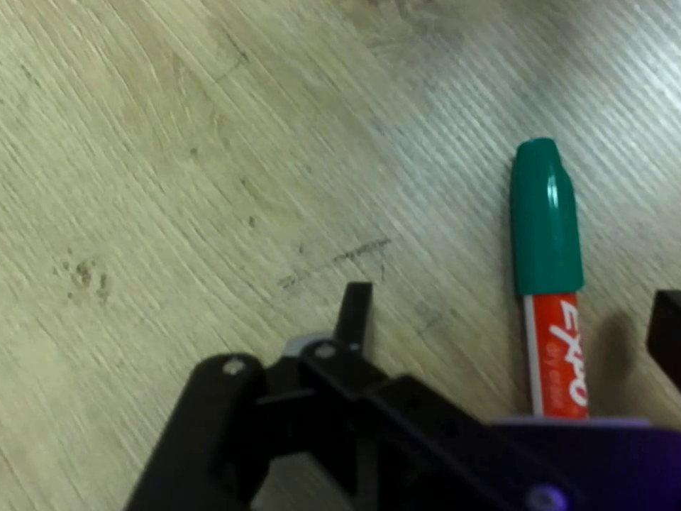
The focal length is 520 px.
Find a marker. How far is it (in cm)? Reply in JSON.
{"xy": [543, 197], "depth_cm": 16.5}
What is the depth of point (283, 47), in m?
0.192
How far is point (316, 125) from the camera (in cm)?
18.8
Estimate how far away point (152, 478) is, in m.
0.079
